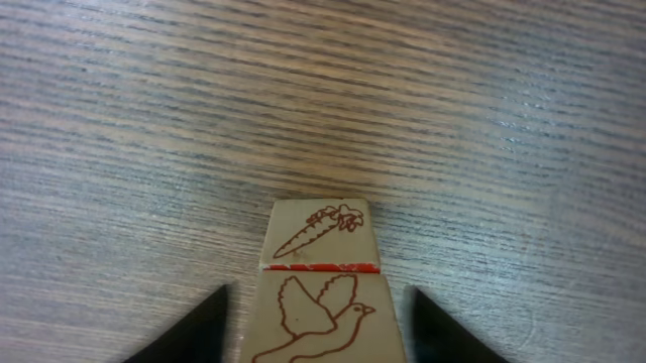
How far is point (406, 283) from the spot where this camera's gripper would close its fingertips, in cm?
4.2

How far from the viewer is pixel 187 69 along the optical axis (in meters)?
0.087

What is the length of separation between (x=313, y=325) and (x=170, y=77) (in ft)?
0.238

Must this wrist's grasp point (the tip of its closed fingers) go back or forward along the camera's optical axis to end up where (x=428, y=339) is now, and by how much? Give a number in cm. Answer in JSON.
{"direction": "back", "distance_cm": 2.2}

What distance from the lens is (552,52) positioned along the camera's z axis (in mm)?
84

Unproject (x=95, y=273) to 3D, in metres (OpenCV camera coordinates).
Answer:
(-0.084, 0.035, 0.121)

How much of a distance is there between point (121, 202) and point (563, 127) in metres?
0.137

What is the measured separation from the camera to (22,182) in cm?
10.3

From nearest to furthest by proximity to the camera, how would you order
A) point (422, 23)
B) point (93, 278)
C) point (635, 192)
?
point (422, 23) → point (635, 192) → point (93, 278)

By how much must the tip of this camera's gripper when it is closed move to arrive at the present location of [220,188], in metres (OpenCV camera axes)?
(-0.031, -0.033, 0.009)

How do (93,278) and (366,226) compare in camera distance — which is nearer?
(366,226)

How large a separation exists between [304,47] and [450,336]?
0.243 ft

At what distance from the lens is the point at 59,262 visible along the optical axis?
11.9 centimetres

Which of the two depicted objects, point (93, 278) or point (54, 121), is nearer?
point (54, 121)

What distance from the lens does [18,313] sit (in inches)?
5.18

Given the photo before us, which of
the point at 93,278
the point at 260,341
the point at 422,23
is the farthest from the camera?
the point at 93,278

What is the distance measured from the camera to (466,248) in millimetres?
113

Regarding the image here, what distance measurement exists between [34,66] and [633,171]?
6.90 inches

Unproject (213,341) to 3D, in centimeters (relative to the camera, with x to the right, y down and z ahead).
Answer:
(-2.5, 3.7, 7.6)

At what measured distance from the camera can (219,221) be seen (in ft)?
0.359

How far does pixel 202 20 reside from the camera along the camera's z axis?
0.267 ft

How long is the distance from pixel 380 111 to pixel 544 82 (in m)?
0.044

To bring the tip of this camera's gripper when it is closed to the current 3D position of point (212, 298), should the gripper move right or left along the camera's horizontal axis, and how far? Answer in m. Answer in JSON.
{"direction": "left", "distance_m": 0.026}

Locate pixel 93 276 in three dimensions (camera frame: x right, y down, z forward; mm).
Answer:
(-85, 36, 122)

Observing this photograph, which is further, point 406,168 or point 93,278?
point 93,278

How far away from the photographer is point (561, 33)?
8.2 cm

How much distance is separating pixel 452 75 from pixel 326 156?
0.041m
